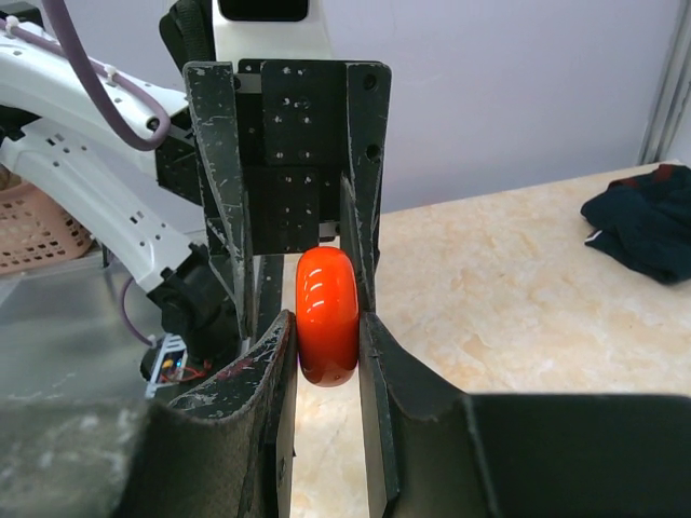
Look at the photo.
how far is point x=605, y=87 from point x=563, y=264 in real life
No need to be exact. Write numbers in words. thirty-five centimetres
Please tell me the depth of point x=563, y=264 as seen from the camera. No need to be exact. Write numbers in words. fifty-eight centimetres
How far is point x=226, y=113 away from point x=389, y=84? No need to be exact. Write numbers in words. seven centimetres
